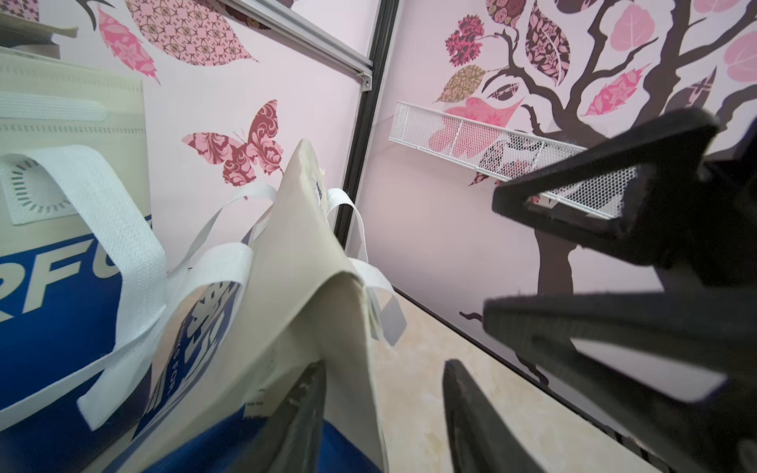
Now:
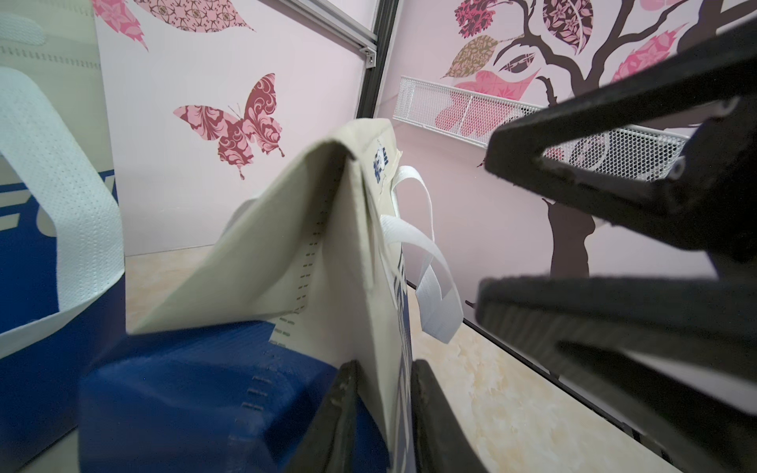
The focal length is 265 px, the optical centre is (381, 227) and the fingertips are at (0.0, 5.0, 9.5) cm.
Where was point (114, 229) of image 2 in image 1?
[161, 271]
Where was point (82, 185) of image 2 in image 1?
[139, 238]
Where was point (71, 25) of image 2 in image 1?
[124, 100]
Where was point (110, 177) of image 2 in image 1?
[151, 222]
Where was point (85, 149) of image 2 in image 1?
[137, 205]
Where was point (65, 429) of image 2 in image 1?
[107, 443]
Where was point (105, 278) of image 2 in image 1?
[151, 313]
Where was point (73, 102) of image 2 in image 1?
[124, 164]
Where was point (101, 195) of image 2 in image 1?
[152, 244]
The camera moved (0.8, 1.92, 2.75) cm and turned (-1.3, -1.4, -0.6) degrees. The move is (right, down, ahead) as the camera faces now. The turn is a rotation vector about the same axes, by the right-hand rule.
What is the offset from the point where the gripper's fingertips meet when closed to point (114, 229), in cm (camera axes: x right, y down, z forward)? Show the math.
Same point in image 1: (161, 271)
Lens distortion: small
With the camera's turn undone = (161, 271) rotated by (1.3, 1.4, 0.6) degrees = (172, 262)
Disparity in x = 172 - 114 = 58 px
Pixels from centre = 172 - 381 = -209 px
Depth = (focal length * move right - pixels from centre * move ahead) / disparity = (265 * 0.8 - (-209) * 2.75) / 58 = (212 - (-574.75)) / 58 = 786.75 / 58 = 13.6 cm
Right of the camera = (x - centre x) * depth / focal length = (114 - 381) * 13.6 / 265 = -13.7 cm
Down from the camera = (y - centre y) * depth / focal length = (229 - 227) * 13.6 / 265 = 0.1 cm
Offset = (right, down, depth) - fingertips = (-13.7, 0.1, 13.6) - (0.0, 5.0, 9.5) = (-13.7, -4.9, 4.1) cm
Between the fingers? no
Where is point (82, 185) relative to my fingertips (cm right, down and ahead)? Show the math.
Same point in image 1: (139, 238)
Lens distortion: small
With the camera's turn undone = (139, 238) rotated by (1.3, 1.4, 0.6) degrees = (151, 229)
Disparity in x = 151 - 82 = 69 px
Pixels from centre = 151 - 381 = -230 px
Depth = (focal length * move right - pixels from centre * move ahead) / disparity = (265 * 0.8 - (-230) * 2.75) / 69 = (212 - (-632.5)) / 69 = 844.5 / 69 = 12.2 cm
Right of the camera = (x - centre x) * depth / focal length = (82 - 381) * 12.2 / 265 = -13.8 cm
Down from the camera = (y - centre y) * depth / focal length = (185 - 227) * 12.2 / 265 = -1.9 cm
Offset = (right, down, depth) - fingertips = (-13.8, -1.9, 12.2) - (0.0, 5.0, 9.5) = (-13.8, -6.9, 2.7) cm
Between the fingers? no
